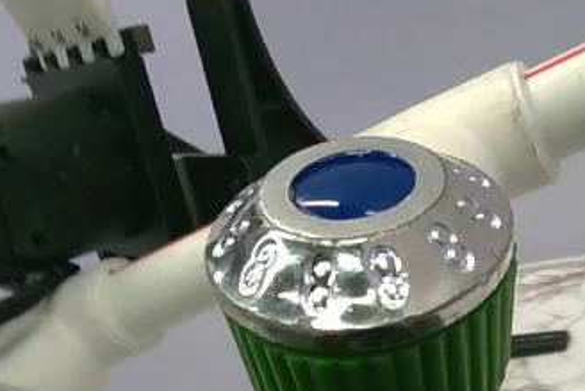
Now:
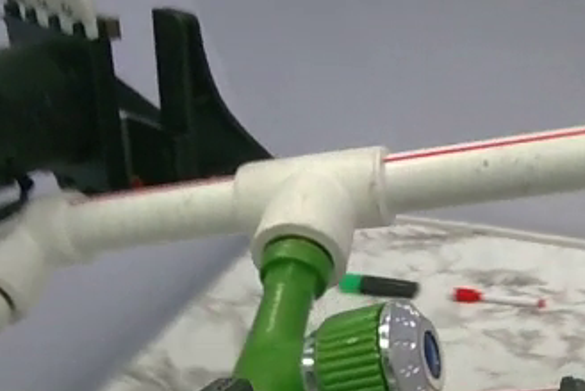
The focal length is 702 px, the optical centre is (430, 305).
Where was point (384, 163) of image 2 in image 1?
[526, 79]
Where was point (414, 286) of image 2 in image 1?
[564, 335]
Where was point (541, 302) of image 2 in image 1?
out of view
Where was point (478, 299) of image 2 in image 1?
out of view
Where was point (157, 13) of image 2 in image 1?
moved
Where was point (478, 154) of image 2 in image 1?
out of view
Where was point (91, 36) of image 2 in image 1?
moved
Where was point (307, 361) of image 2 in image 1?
moved
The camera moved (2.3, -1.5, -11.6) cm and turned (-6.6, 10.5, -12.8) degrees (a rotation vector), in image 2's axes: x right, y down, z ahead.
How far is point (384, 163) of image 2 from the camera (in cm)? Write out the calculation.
Match in image 1: (526, 79)
Lens distortion: small
With the camera's turn undone = (526, 79) rotated by (6.6, -10.5, 12.8) degrees = (457, 4)
Disparity in y = 4 - 163 = -159 px
Pixels from centre = 4 - 305 = -301 px
Depth = (focal length · move down - pixels from centre · move ahead) / disparity = (702 · (-1.5) - (-301) · (-11.6)) / (-159) = (-1053 - 3491.6) / (-159) = -4544.6 / (-159) = 28.6 cm
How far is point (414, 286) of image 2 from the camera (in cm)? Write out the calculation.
Match in image 1: (564, 335)
Lens distortion: small
With the camera's turn undone = (564, 335) rotated by (6.6, -10.5, 12.8) degrees = (434, 269)
Disparity in x = 434 - 414 = 20 px
Pixels from centre = 434 - 430 = 4 px
Depth = (focal length · move right - pixels from centre · move ahead) / disparity = (702 · 2.3 - 4 · (-11.6)) / 20 = (1614.6 - (-46.4)) / 20 = 1661 / 20 = 83.0 cm
